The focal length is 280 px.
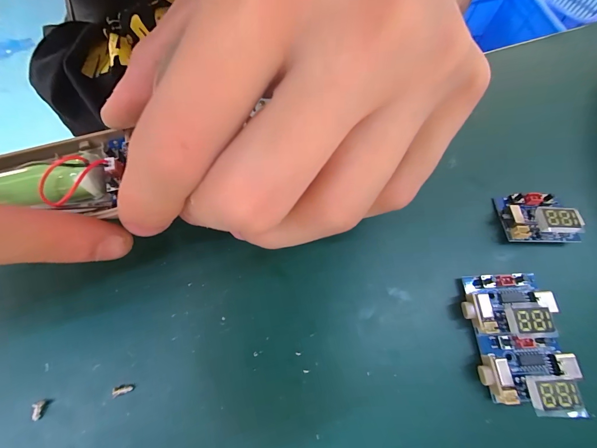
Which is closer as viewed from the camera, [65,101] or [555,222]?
[555,222]

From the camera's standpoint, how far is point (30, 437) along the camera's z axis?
97 millimetres

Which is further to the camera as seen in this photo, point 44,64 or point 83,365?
point 44,64

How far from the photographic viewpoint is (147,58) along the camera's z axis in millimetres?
91

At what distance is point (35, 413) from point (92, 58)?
0.308m

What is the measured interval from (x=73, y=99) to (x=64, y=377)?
26.6 cm

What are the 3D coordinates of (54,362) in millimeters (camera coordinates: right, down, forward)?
(-92, 52, 106)

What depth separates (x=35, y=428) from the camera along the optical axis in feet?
0.323

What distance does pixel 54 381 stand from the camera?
0.104 meters

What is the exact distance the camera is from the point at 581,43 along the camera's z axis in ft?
0.696

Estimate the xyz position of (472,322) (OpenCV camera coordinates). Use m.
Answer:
(0.066, 0.038, 0.107)

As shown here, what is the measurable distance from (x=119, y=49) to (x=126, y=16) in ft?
0.118

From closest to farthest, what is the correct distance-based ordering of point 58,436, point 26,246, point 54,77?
point 26,246 → point 58,436 → point 54,77

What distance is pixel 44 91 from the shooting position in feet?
0.886

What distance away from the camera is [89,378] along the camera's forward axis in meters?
0.105

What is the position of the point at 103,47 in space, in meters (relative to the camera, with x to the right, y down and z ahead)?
(-0.193, -0.174, 0.277)

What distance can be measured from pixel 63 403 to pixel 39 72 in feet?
1.035

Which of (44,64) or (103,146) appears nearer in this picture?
(103,146)

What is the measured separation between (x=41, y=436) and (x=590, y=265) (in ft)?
0.775

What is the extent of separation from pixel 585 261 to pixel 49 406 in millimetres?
235

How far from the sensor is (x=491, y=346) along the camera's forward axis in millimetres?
104

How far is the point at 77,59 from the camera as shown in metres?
0.268

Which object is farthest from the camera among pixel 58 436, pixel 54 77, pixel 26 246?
pixel 54 77
